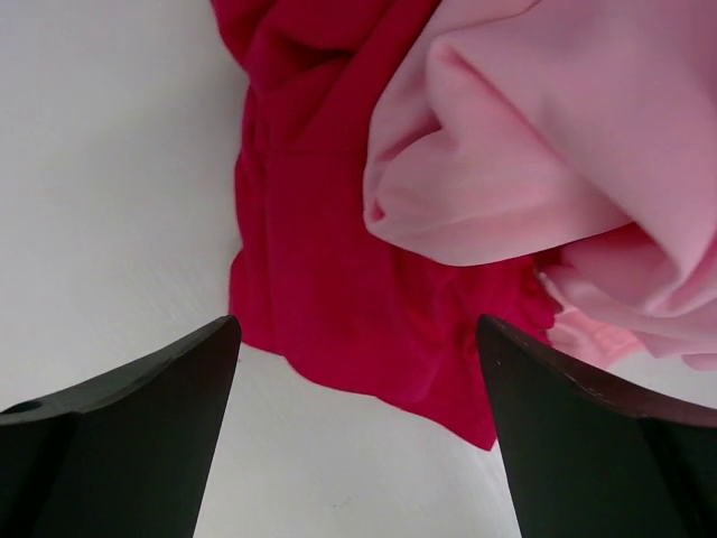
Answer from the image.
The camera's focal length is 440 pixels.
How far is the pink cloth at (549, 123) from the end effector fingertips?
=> About 0.090 meters from the pink cloth at (549, 123).
